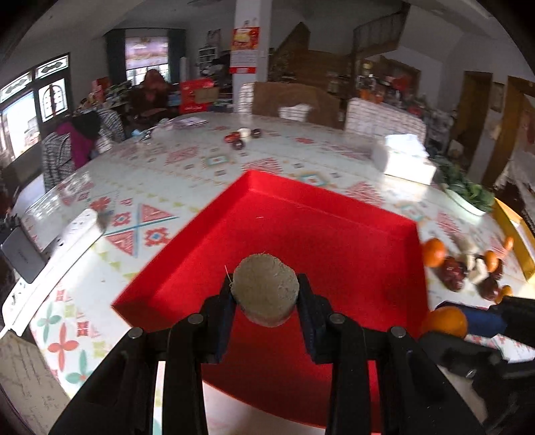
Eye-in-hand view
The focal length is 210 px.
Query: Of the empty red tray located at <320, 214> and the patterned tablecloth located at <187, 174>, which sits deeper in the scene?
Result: The farther one is the patterned tablecloth.
